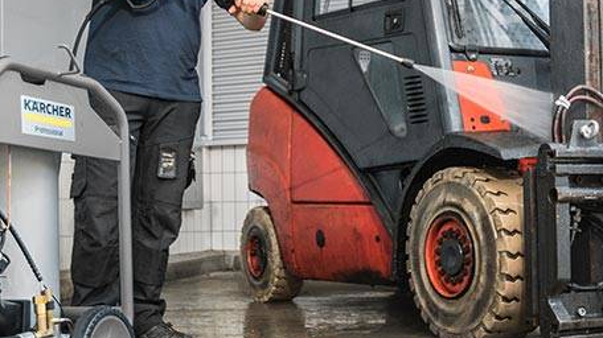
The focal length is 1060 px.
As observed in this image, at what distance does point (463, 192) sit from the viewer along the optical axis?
12.4 feet

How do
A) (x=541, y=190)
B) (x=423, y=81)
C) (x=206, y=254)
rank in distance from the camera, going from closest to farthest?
(x=541, y=190), (x=423, y=81), (x=206, y=254)

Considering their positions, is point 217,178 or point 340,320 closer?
point 340,320

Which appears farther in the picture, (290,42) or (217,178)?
(217,178)

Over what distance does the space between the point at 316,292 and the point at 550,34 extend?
300cm

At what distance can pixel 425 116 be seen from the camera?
4.15 meters

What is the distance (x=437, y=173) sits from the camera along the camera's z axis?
399cm

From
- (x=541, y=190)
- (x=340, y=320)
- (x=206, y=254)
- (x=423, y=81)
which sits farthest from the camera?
(x=206, y=254)

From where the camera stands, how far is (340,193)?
4.66m

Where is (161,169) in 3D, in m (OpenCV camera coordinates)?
(-0.51, 0.00, 3.86)

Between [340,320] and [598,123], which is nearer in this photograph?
[598,123]

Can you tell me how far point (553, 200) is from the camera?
343 centimetres

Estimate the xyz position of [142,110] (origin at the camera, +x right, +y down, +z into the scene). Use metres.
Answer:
(-0.57, -0.21, 3.81)

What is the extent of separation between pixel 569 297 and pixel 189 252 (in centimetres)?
494

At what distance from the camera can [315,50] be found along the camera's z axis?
4.85m

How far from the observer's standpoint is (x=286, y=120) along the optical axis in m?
5.05

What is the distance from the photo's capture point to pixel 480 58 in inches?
160

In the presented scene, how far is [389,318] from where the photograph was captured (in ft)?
16.0

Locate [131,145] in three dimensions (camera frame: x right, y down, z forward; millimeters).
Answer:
(-607, -82, 3783)

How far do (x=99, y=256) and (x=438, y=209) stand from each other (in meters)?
1.23

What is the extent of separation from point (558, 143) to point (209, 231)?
4.92 meters

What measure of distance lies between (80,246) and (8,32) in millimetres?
2420

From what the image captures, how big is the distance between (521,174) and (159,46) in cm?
139
